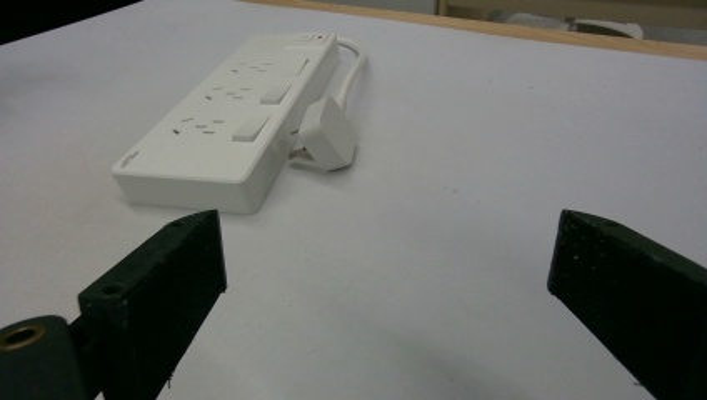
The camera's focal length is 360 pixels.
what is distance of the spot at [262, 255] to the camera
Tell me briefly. Maybe 18.2 centimeters.
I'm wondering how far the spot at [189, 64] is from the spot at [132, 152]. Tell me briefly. About 19.9 centimeters, straight-line.
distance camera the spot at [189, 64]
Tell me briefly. 37.6 centimeters.
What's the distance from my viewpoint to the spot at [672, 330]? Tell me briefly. 6.5 centimeters.
